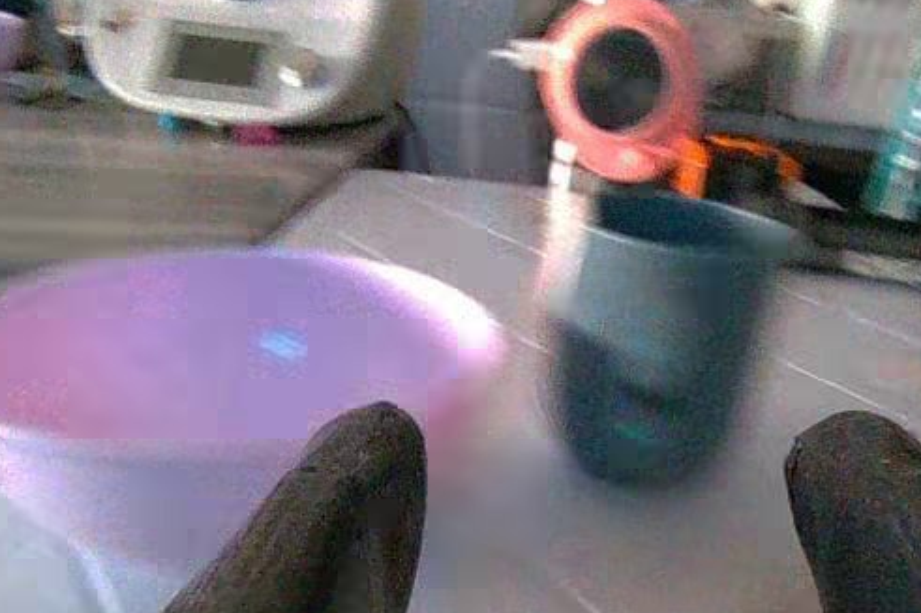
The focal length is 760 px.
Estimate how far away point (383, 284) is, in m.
0.272
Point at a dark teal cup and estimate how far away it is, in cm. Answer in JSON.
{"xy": [657, 315], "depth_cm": 22.2}
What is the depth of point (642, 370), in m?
0.229
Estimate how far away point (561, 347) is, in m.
0.254
